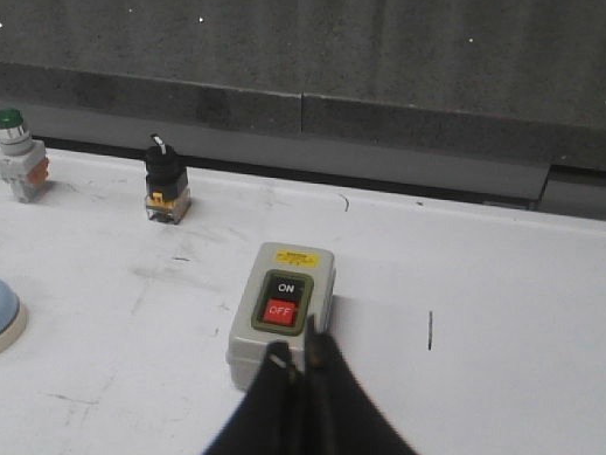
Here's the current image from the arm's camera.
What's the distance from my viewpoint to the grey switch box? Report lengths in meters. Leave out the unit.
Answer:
0.355
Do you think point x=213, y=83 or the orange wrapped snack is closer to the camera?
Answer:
Orange wrapped snack not found
